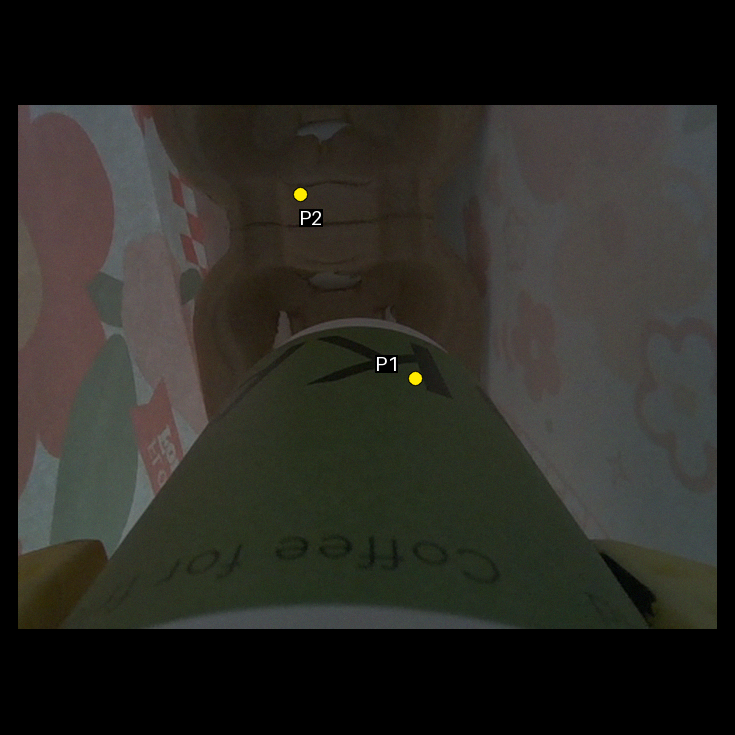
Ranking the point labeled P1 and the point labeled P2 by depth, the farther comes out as the point labeled P2.
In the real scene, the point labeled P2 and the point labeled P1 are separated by 12.0 cm, point to point.
